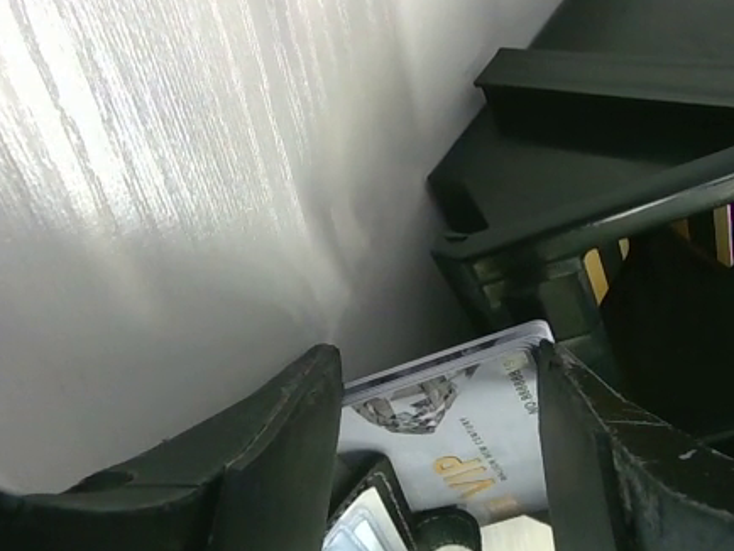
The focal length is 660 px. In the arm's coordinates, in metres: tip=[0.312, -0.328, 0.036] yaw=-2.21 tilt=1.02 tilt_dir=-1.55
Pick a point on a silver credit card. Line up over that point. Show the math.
Silver credit card: at (465, 416)
Where the gripper would land: (435, 359)
Offset right in the picture ≈ 0.011 m
Offset up in the picture ≈ -0.019 m
Picture right, in the arm's axes = (cos(yaw), sin(yaw)) = (cos(-2.21), sin(-2.21)) = (-0.597, -0.803)
Picture up, in the arm's axes = (-sin(yaw), cos(yaw)) = (0.803, -0.597)
Move = offset right × picture right + offset up × picture up = 0.011 × (-0.597, -0.803) + (-0.019) × (0.803, -0.597) = (-0.022, 0.003) m
Goal = tip + move = (0.312, -0.328) + (-0.022, 0.003) = (0.290, -0.325) m
Length of the move = √((-0.022)² + 0.003²) = 0.022 m
Lined up before the move (within 0.02 m)? 0.022 ≥ 0.02, so no
